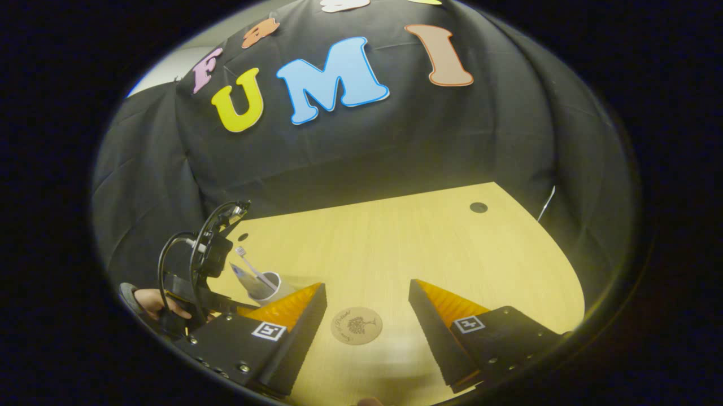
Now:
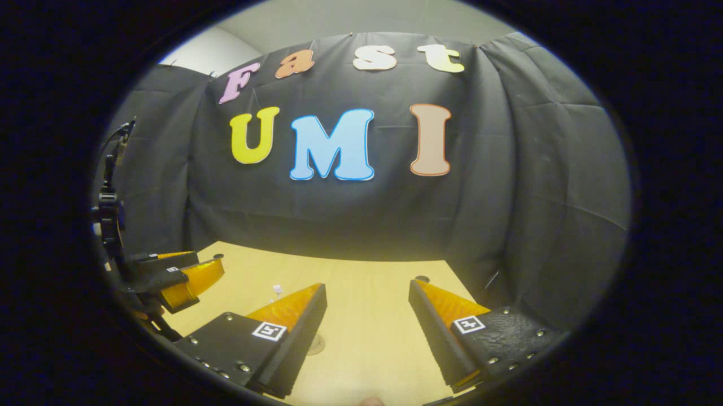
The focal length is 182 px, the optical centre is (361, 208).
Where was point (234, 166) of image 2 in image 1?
[231, 139]
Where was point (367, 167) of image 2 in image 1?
[379, 85]
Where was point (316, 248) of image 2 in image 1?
[346, 195]
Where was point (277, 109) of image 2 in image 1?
[255, 70]
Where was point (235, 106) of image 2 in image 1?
[211, 87]
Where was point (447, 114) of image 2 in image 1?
[447, 32]
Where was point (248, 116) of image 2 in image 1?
[228, 88]
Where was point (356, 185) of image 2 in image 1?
[371, 108]
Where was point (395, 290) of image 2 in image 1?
[448, 225]
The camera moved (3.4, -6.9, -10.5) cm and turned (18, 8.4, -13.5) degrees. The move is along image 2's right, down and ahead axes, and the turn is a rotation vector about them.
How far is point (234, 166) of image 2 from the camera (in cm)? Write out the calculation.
In image 1: (231, 139)
Lens distortion: too large to triangulate
Depth ≈ 74.6 cm
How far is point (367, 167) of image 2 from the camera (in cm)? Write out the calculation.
In image 1: (379, 85)
Lens distortion: too large to triangulate
Depth ≈ 65.0 cm
